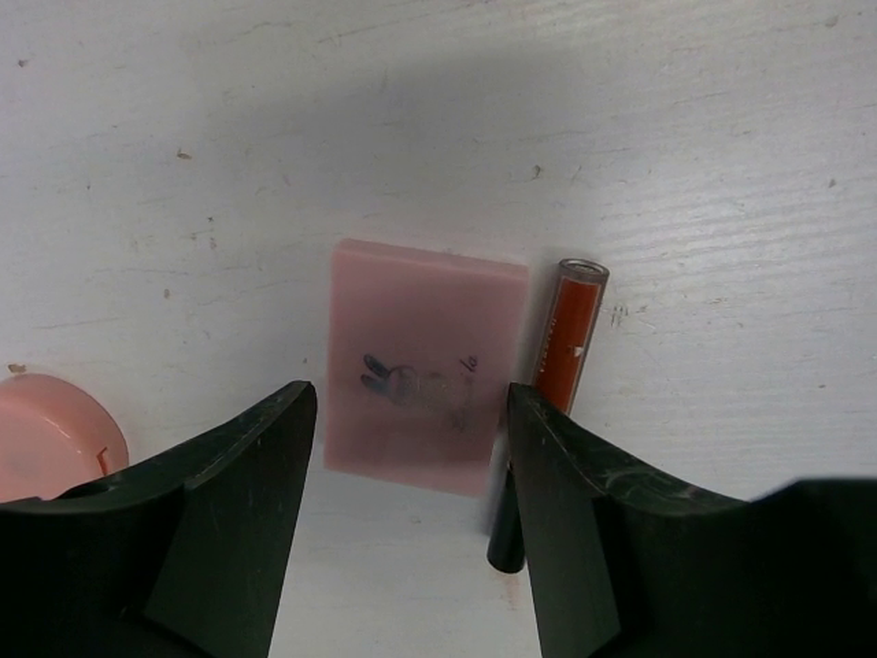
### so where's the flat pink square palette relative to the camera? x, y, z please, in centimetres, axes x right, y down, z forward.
(-0.1, 0.8, 15.2)

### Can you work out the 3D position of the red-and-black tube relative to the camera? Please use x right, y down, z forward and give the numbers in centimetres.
(3.6, 0.2, 14.1)

